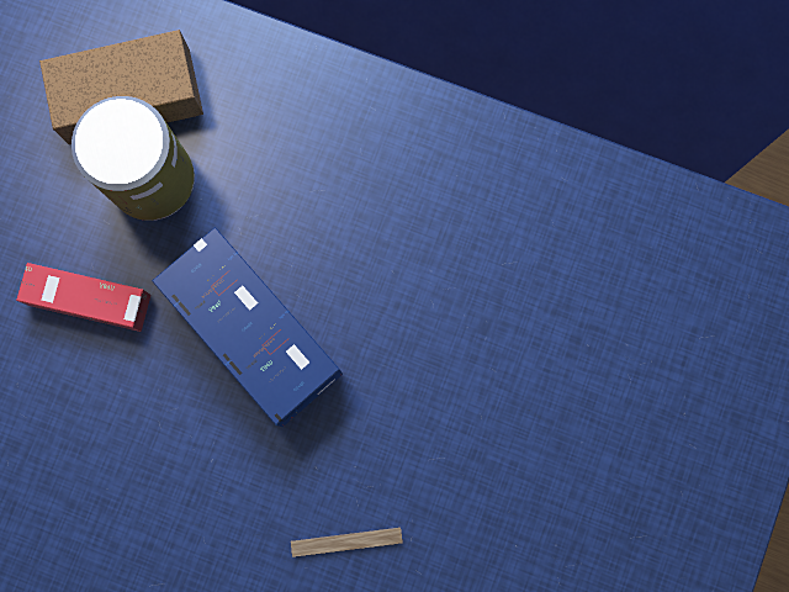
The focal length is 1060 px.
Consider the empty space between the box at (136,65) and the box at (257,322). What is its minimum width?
~112 millimetres
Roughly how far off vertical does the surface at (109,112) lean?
~90 degrees
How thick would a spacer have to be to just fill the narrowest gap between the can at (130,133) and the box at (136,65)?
~9 millimetres
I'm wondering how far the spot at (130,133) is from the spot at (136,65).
~102 millimetres
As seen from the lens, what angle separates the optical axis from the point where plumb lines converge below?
~9 degrees
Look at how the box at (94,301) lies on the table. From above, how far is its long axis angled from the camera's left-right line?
~13 degrees
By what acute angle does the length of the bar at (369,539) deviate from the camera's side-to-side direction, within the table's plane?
~7 degrees
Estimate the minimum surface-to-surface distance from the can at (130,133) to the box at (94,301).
~60 millimetres
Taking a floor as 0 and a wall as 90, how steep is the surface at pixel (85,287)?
~0 degrees
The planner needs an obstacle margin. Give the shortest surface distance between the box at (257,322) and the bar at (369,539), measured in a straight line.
~92 millimetres
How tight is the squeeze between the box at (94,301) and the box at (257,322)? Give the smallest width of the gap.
~12 millimetres
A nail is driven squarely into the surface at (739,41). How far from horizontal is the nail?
~0 degrees
